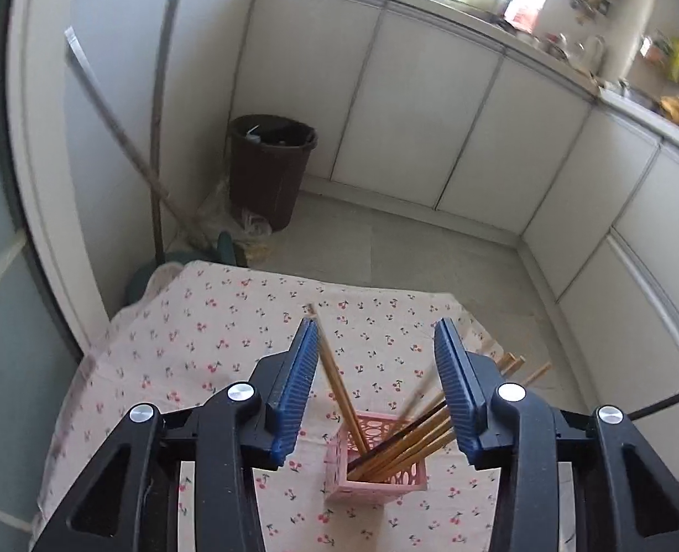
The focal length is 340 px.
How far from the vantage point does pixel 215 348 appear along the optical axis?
411 mm

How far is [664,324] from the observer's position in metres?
0.522

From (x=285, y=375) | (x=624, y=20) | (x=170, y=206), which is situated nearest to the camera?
(x=285, y=375)

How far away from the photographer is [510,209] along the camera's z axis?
3.865ft

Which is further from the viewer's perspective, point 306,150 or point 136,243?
point 306,150

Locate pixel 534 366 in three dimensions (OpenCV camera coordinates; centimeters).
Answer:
(56.2, 28.0, 86.3)

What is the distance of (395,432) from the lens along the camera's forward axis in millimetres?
287

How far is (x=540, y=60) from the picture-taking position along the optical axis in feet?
2.550

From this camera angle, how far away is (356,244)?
109.4 cm

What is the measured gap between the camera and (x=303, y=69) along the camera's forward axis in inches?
35.70

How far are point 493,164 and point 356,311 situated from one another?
0.868 meters

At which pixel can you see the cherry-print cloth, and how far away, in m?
(202, 336), 0.420 m

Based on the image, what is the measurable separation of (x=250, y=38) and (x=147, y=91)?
512mm

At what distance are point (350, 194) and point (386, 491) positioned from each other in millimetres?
1070

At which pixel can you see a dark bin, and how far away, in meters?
(271, 167), 0.848 meters

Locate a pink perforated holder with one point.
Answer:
(379, 480)

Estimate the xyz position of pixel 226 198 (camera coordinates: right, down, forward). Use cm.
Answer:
(-33.8, -22.0, 95.2)

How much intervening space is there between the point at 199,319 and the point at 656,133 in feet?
3.770

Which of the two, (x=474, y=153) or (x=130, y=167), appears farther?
(x=474, y=153)

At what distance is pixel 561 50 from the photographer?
877 mm
